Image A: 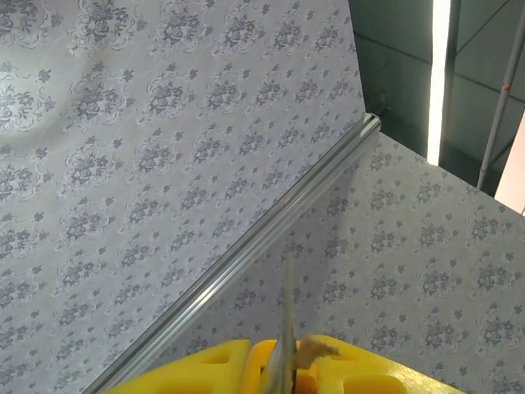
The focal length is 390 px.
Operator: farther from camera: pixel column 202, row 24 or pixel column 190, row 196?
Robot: pixel column 190, row 196
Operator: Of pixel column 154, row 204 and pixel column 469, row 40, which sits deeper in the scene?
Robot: pixel column 469, row 40
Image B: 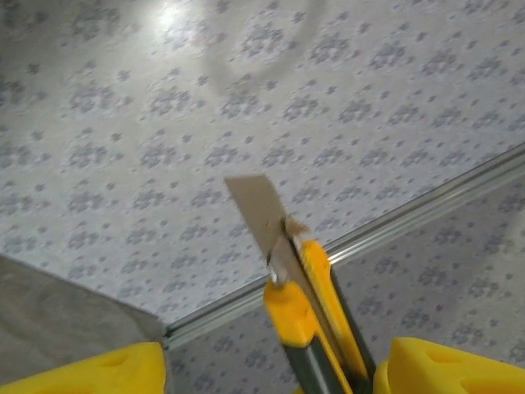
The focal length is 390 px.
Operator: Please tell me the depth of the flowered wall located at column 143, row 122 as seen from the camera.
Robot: about 49.0 cm
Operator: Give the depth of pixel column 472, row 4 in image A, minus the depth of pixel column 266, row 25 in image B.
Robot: 200.1 cm
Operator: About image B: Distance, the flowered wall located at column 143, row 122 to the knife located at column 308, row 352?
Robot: about 42.5 cm
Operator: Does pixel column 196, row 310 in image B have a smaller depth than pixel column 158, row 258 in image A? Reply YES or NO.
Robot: NO
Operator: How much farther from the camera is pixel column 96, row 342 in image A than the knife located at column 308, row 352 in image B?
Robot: 55.9 cm
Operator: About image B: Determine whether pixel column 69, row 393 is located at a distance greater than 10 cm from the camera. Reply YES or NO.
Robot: NO
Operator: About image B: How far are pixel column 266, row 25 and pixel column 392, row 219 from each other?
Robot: about 48.9 cm
